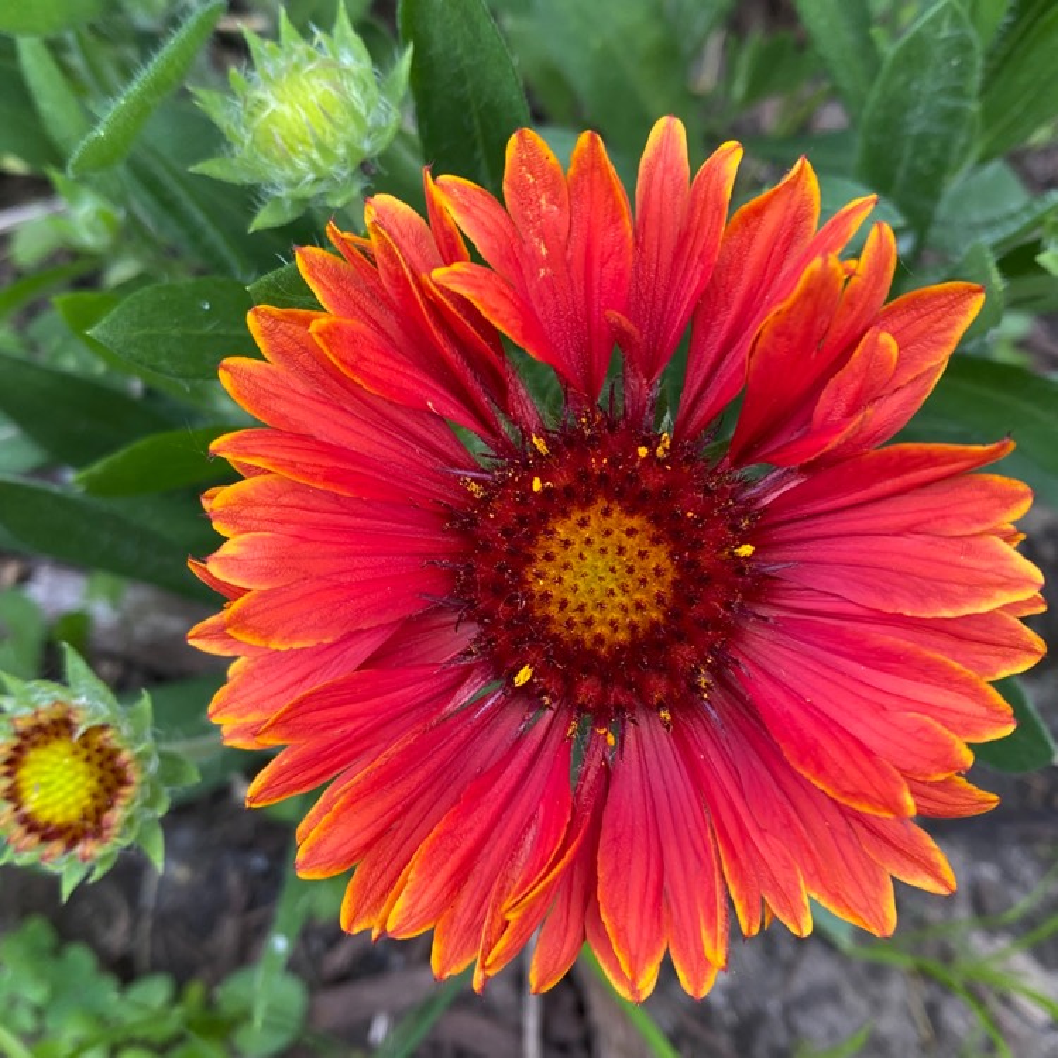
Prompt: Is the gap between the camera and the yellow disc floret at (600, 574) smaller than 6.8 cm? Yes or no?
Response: no

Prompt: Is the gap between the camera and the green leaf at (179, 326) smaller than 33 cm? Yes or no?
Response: yes

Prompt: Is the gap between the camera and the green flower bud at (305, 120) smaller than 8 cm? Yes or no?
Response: no

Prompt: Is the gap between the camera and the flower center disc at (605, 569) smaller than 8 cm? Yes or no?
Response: no

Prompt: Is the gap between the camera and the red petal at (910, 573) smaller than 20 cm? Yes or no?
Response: yes

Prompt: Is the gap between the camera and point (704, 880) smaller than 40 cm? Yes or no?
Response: yes

